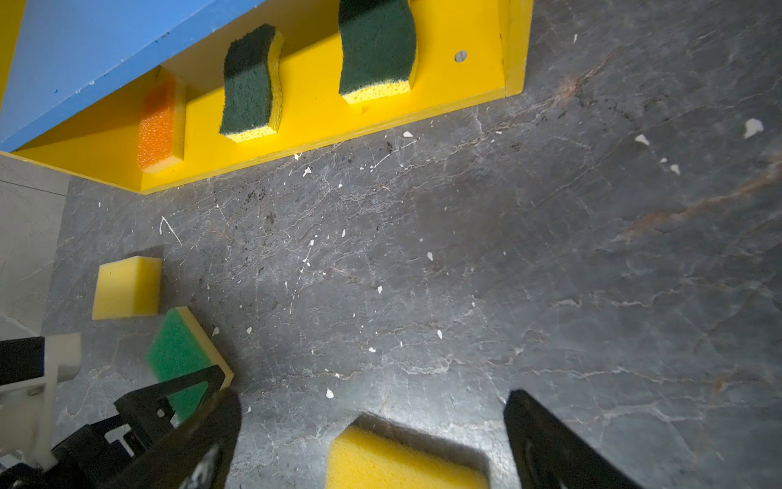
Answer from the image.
A speaker who always confuses left and right asks for 'the left one' of the bright green sponge located at 181,351 and the yellow sponge located at 402,461 in this picture. Which do they actually want, the bright green sponge located at 181,351 or the yellow sponge located at 402,461? The yellow sponge
If a grayscale depth render shows close things white and distant things black, which would be blacker, the yellow sponge located at 402,461 or the orange sponge located at 159,122? The orange sponge
If the yellow sponge located at 402,461 were turned to face toward the orange sponge located at 159,122, which way would it face in the image, left or right? Left
If this photo were printed as a transparency, would the orange sponge located at 159,122 appear on the left or right when viewed face-down? Right
As seen from the camera, a string stretched from the gripper to the bright green sponge located at 181,351 would run in which direction, left or right? Left
If the yellow sponge located at 402,461 and the bright green sponge located at 181,351 swapped places, would the yellow sponge located at 402,461 end up farther from the camera than it is now? Yes
